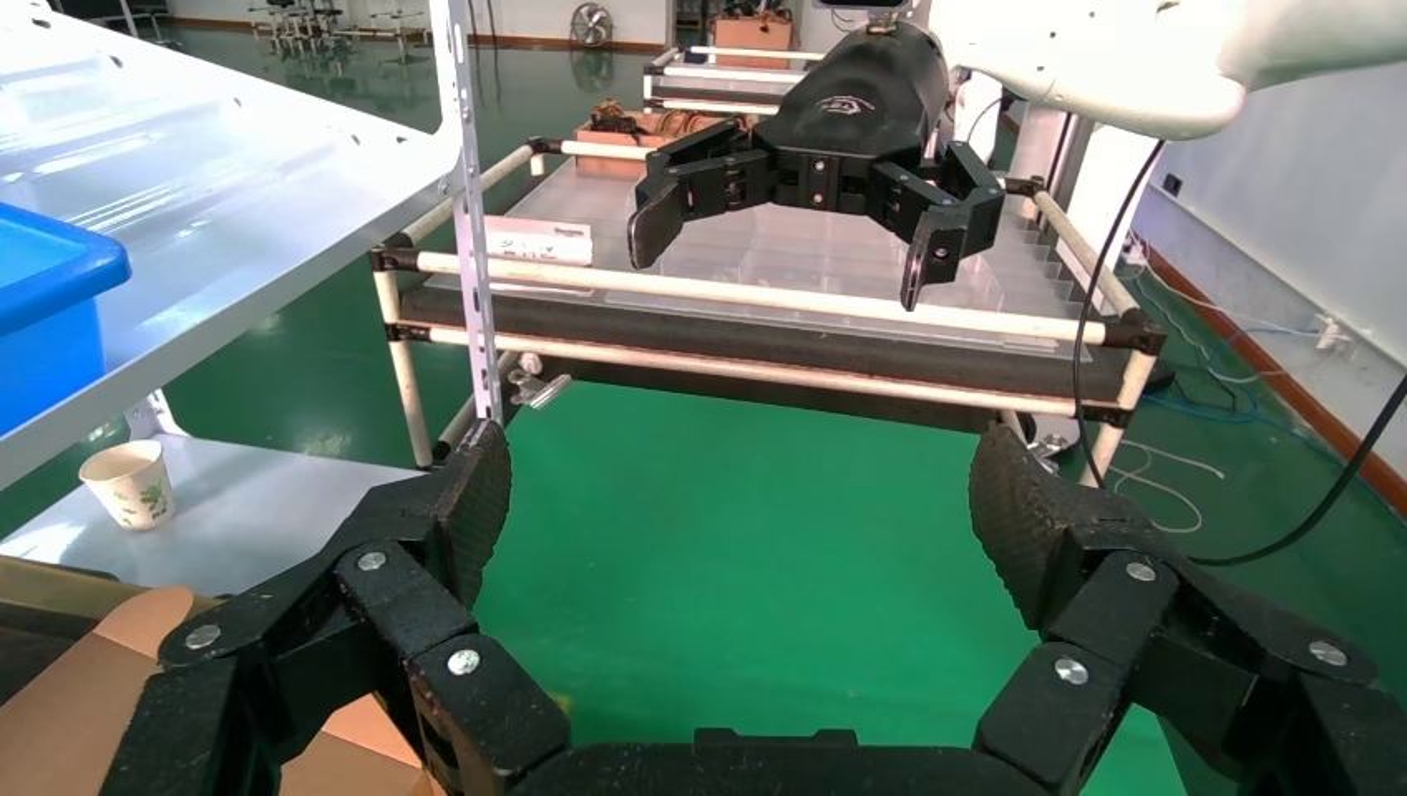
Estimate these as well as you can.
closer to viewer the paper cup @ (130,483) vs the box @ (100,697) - the box
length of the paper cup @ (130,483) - 9 centimetres
